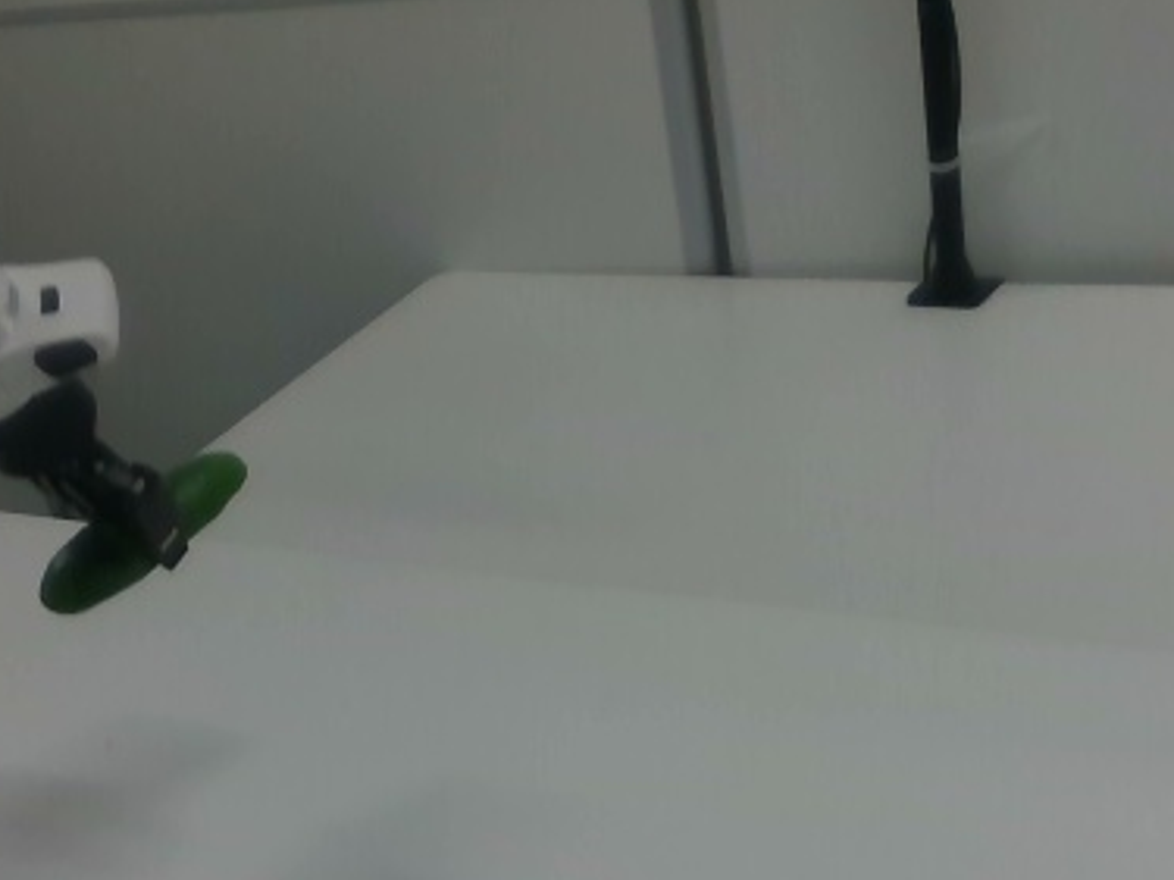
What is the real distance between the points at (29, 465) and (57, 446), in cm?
2.1
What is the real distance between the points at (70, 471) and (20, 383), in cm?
9.5
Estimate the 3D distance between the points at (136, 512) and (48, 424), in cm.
7.4
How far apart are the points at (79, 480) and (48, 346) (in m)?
0.12
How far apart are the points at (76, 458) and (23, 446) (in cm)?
3.4
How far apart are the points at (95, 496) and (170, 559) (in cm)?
7.0
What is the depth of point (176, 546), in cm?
121.9
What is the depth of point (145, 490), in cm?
113.7
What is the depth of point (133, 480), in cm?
113.5
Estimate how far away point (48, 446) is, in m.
1.11
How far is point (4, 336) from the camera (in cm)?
105.0
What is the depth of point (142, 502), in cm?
113.9
